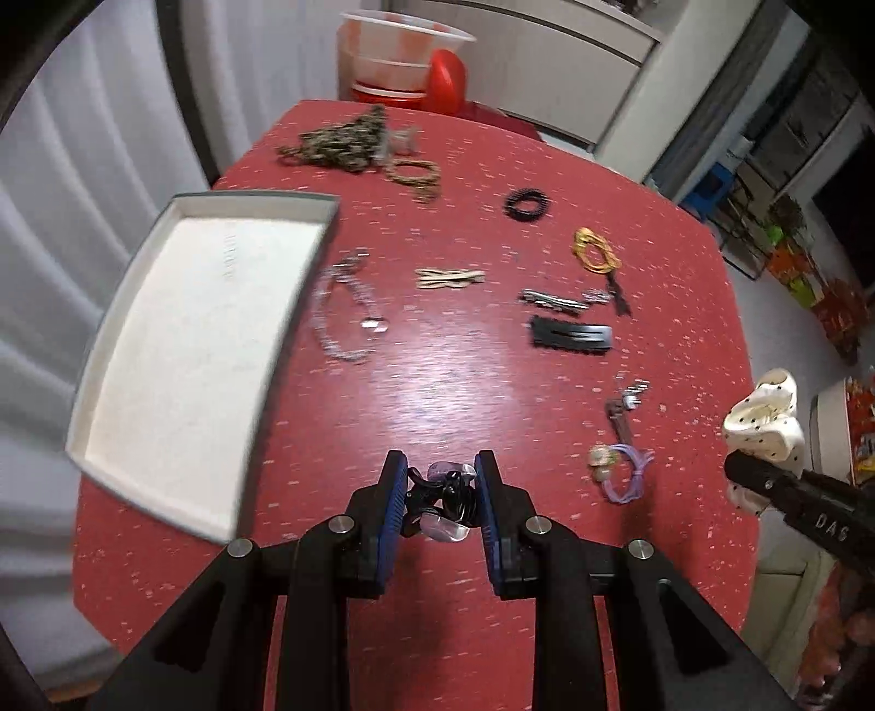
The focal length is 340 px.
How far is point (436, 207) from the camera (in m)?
0.32
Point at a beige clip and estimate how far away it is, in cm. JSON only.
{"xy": [448, 277], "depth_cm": 28.9}
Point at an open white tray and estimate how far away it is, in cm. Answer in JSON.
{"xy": [191, 350], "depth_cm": 22.8}
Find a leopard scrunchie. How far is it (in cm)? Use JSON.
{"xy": [339, 143], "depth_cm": 30.3}
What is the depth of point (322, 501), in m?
0.21
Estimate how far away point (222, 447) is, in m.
0.21
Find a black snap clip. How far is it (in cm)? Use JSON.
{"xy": [571, 333], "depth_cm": 28.7}
